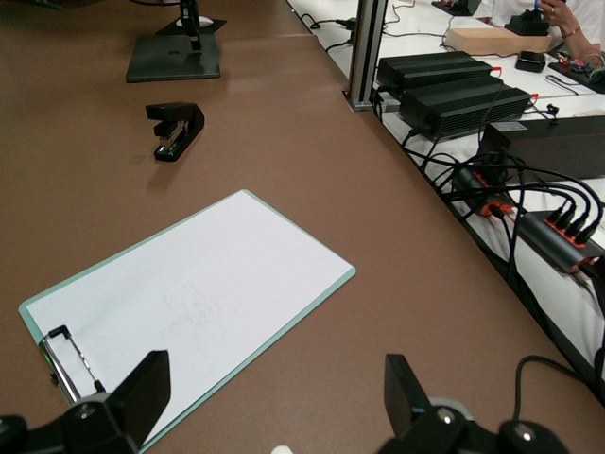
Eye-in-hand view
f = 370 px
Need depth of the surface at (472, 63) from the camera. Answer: 87.4 cm or so.
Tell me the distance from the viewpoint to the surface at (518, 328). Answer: It's roughly 39.3 cm from the lens.
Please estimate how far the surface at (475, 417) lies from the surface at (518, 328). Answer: The distance is about 12.1 cm.
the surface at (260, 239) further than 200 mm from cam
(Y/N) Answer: Y
